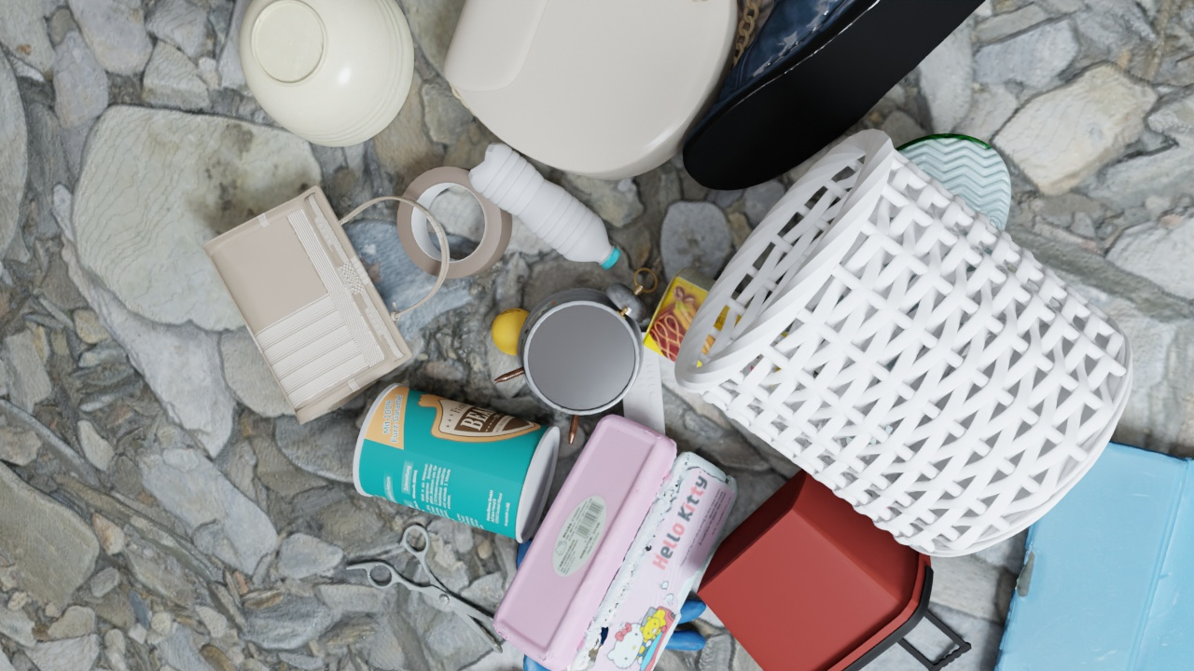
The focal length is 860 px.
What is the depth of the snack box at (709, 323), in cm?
66.7
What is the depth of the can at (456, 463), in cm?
72.1
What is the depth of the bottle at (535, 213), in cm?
69.4
